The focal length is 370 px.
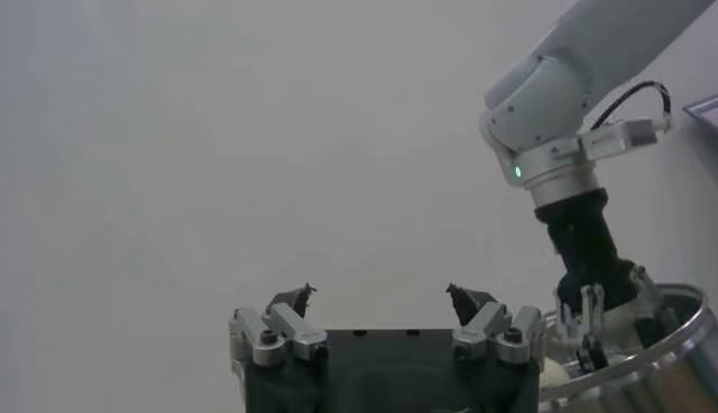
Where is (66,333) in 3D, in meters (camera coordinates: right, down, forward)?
(-0.526, 0.218, 0.659)

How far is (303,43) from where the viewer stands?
2.758 ft

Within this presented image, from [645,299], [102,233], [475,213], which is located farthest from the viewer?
[475,213]

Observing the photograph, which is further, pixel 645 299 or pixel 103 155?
pixel 103 155

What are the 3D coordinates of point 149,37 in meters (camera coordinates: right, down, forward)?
(-0.449, -0.374, 0.786)

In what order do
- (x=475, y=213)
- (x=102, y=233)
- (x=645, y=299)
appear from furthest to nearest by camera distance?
(x=475, y=213) → (x=102, y=233) → (x=645, y=299)

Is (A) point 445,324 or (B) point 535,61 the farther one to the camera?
(A) point 445,324

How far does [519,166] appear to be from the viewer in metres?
0.374

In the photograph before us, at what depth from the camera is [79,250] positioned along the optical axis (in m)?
0.686

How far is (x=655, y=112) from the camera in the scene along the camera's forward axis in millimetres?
973

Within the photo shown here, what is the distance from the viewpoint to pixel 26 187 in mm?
694

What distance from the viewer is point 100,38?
30.22 inches

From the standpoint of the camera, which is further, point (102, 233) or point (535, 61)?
point (102, 233)

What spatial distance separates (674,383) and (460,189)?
1.846ft

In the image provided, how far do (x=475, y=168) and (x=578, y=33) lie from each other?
1.662 feet

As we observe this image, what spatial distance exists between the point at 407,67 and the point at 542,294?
59.1cm

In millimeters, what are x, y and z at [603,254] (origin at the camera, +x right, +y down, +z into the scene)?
(232, 40, 349)

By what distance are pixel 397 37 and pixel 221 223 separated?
591 mm

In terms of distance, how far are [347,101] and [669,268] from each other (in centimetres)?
84.6

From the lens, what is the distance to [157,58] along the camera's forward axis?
30.58 inches

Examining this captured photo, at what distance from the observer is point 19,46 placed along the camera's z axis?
0.739 m

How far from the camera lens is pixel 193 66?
2.577ft

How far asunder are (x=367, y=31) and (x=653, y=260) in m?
0.862
